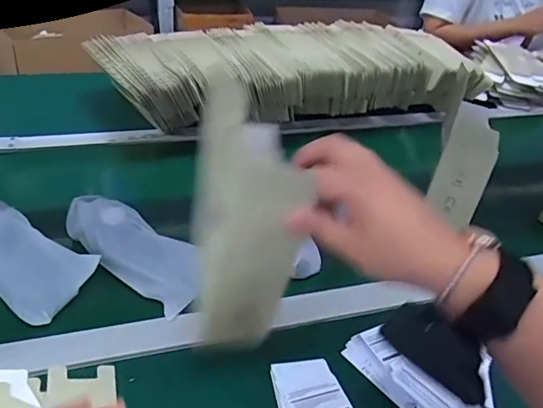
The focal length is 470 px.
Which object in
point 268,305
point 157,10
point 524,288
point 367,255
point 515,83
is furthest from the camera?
point 157,10

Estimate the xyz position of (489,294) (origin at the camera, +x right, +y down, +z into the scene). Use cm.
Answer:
(13.0, 5.4, 29.0)

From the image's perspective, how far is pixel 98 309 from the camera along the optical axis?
0.53 metres

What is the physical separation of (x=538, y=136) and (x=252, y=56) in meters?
0.72

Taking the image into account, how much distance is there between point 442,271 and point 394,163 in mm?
726

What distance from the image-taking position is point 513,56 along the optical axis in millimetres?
1237

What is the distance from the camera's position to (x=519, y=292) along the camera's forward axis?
0.925ft

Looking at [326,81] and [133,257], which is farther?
[326,81]

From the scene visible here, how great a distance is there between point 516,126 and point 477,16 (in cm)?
48.1

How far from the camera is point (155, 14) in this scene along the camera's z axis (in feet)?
7.87

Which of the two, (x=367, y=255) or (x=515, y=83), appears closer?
(x=367, y=255)

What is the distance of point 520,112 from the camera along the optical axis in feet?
3.59

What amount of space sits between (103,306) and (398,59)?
2.394 ft

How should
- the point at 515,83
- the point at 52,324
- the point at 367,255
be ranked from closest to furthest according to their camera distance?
1. the point at 367,255
2. the point at 52,324
3. the point at 515,83

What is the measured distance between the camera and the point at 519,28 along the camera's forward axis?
1.32 metres

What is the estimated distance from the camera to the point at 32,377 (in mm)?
412

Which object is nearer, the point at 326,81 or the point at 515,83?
the point at 326,81

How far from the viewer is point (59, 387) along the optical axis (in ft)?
1.34

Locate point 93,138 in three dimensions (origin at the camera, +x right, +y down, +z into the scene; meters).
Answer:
(-0.305, -0.111, 0.796)

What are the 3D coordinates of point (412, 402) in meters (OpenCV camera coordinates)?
(0.131, 0.185, 0.449)

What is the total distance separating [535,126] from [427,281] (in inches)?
39.19

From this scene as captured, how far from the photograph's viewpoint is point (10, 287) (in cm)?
48.8

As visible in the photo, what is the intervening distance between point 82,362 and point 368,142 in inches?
27.56
